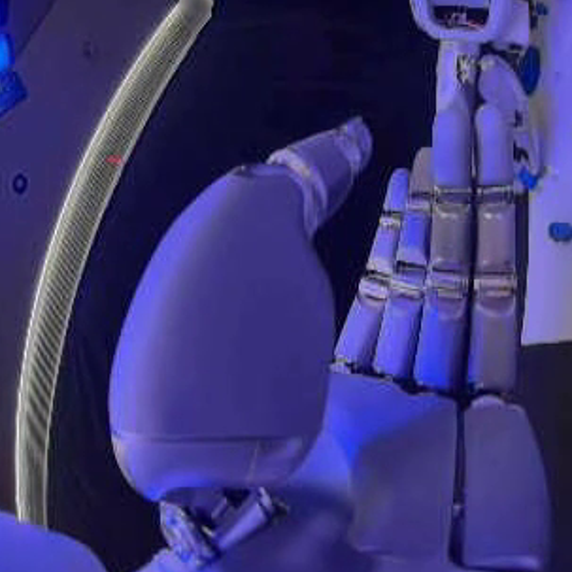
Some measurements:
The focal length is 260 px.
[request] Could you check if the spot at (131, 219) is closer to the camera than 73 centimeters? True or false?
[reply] false
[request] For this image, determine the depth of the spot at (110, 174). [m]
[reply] The depth is 1.093 meters.
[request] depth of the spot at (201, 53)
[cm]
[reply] The depth is 119.0 centimeters.
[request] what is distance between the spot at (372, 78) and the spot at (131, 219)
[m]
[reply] Somewhere around 1.151 meters.
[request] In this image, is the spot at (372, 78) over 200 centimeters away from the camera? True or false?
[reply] false
